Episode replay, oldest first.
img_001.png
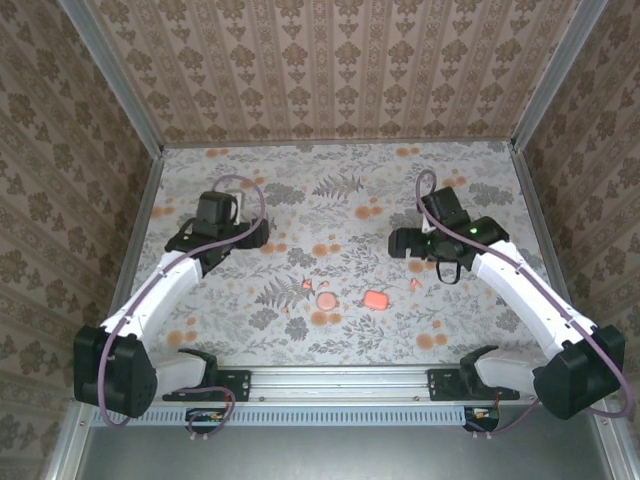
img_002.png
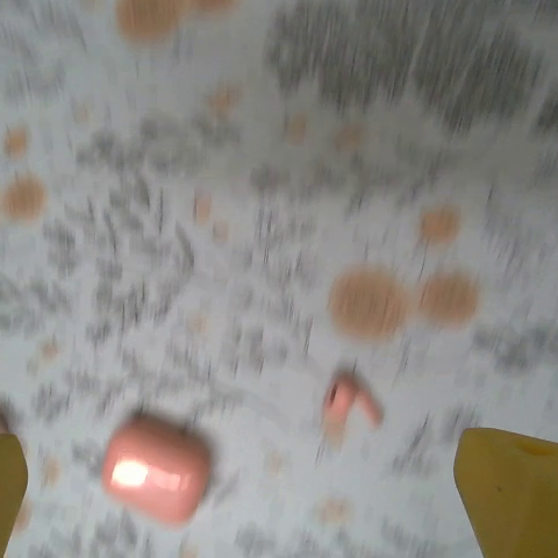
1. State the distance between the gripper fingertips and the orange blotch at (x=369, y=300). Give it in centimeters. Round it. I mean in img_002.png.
Distance from the claw tips to the orange blotch at (x=369, y=300) is estimated at 17 centimetres.
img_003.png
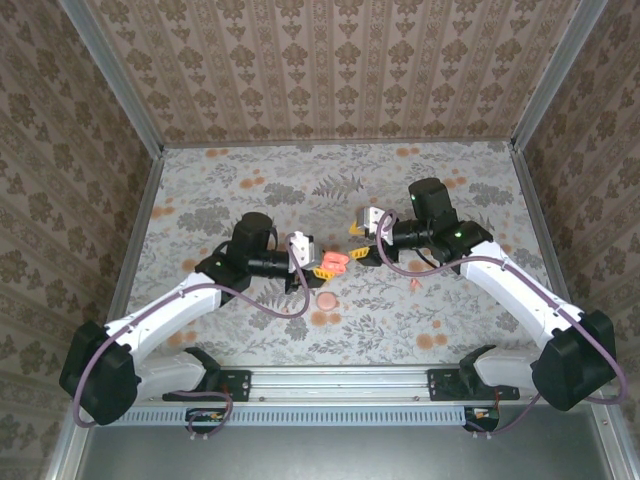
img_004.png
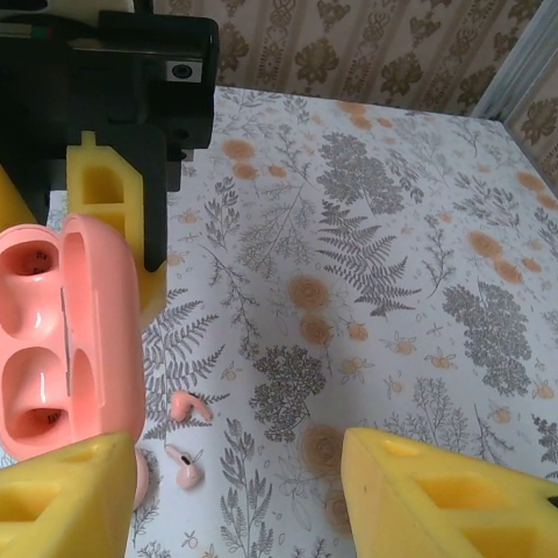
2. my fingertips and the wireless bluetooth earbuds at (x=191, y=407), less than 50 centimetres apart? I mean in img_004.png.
Yes
